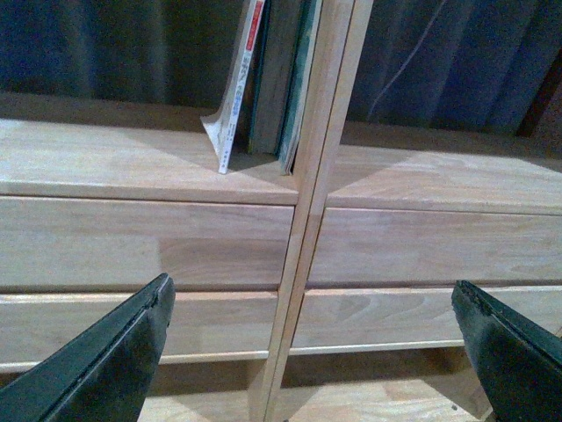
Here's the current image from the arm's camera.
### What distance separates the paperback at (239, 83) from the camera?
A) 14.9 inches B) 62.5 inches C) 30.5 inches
A) 14.9 inches

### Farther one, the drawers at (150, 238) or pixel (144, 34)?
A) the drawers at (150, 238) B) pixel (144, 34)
B) pixel (144, 34)

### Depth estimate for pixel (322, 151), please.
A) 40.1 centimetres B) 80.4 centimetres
A) 40.1 centimetres

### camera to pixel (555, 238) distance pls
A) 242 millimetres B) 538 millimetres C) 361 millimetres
B) 538 millimetres

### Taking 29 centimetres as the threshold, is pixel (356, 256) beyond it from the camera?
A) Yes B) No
A) Yes

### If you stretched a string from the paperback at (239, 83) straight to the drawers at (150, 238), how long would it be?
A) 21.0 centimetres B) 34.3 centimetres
A) 21.0 centimetres

